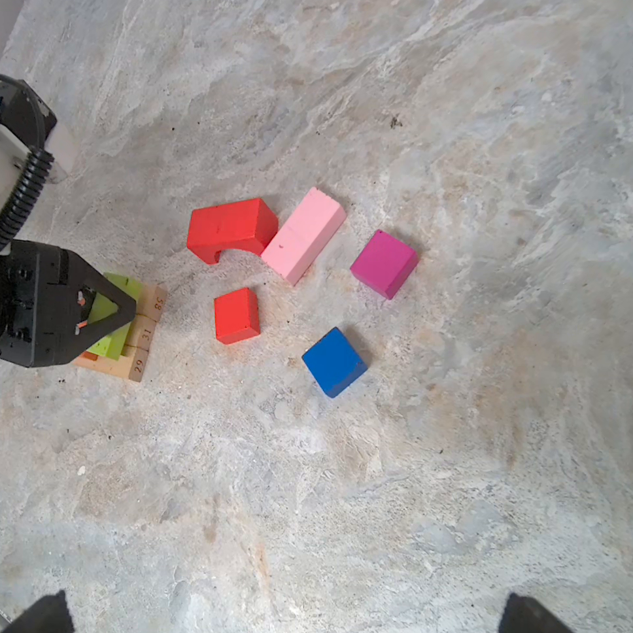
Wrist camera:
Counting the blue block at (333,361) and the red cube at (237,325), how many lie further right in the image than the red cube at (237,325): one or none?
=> One.
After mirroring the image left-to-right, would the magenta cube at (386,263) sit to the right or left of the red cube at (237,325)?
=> Left.
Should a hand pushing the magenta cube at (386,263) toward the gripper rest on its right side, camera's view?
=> Yes.
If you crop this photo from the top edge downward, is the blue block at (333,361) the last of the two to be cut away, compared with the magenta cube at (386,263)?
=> Yes.
